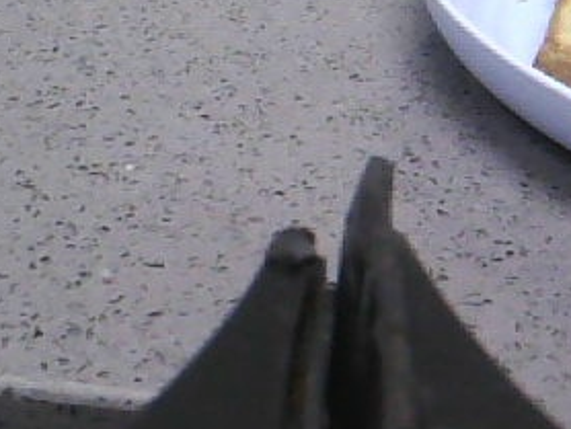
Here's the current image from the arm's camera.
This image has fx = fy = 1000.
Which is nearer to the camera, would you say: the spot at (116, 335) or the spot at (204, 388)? the spot at (204, 388)
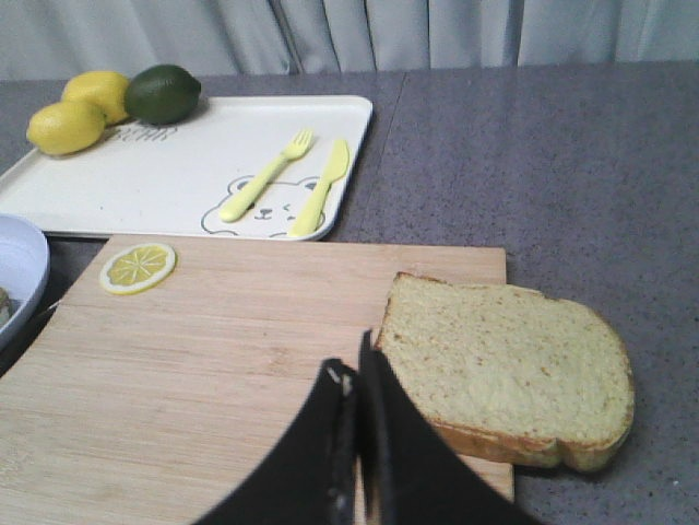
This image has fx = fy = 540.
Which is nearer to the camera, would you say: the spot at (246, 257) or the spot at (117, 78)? the spot at (246, 257)
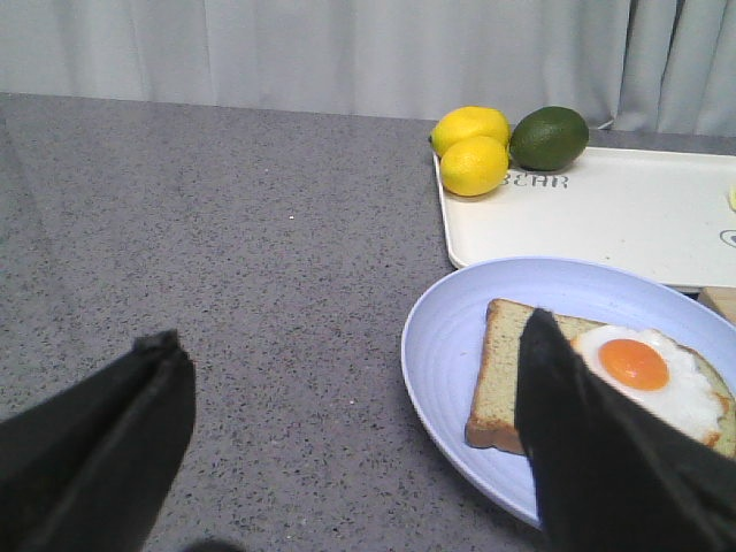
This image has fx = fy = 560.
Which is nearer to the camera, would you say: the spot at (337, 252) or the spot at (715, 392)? the spot at (715, 392)
